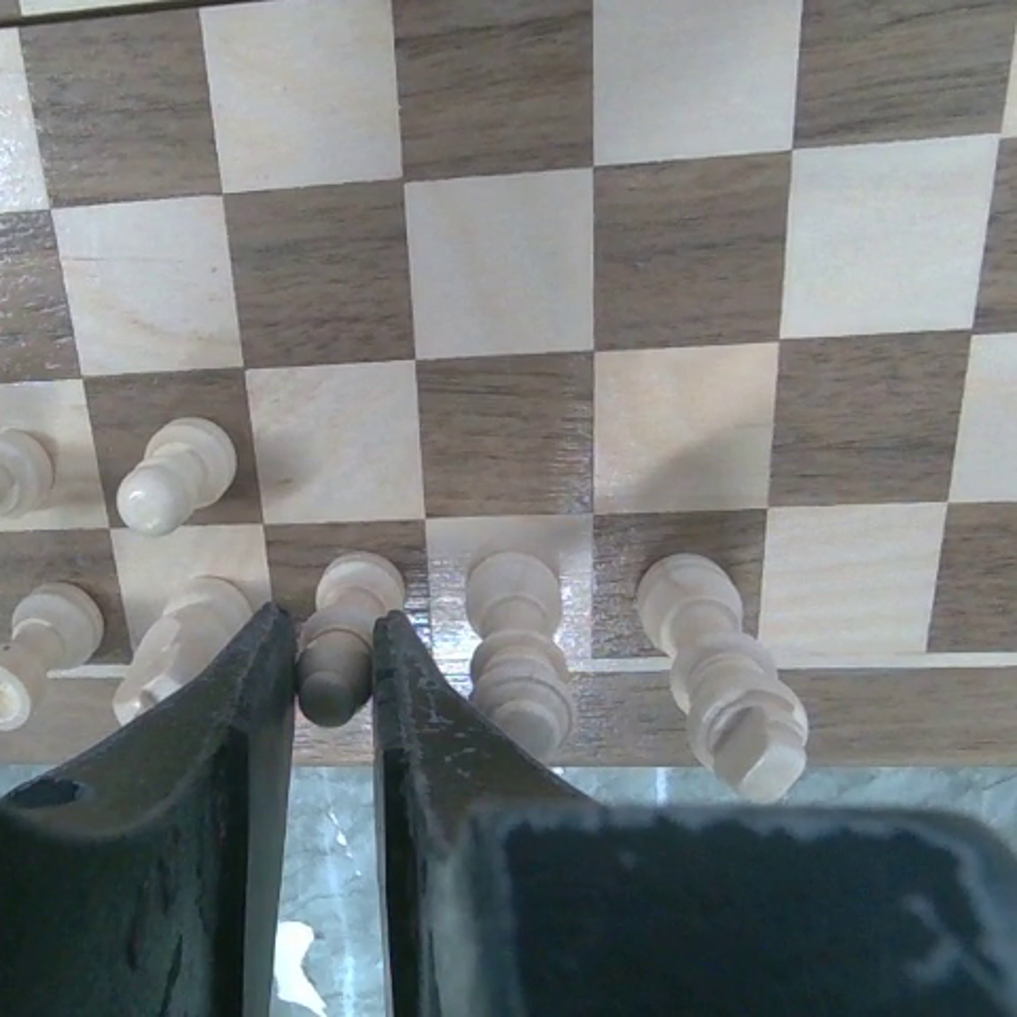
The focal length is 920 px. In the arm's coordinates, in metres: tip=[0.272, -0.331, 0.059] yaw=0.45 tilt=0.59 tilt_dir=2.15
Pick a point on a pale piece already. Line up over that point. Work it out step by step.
Pale piece already: pixel (748, 719)
Going straight down, the gripper lands at: (338, 617)
Offset right in the image ≈ 0.059 m
Offset up in the image ≈ -0.001 m
Image right, in the arm's axes = (cos(yaw), sin(yaw)) = (cos(0.45), sin(0.45)) = (0.900, 0.435)
Image up, in the arm's axes = (-sin(yaw), cos(yaw)) = (-0.435, 0.900)
Move = offset right · image right + offset up · image up = 0.059 · (0.900, 0.435) + (-0.001) · (-0.435, 0.900) = (0.054, 0.025) m
Goal = tip + move = (0.272, -0.331) + (0.054, 0.025) = (0.326, -0.306) m
Length of the move = √(0.054² + 0.025²) = 0.060 m
Lined up to begin with (within 0.02 m)? 0.060 ≥ 0.02, so no
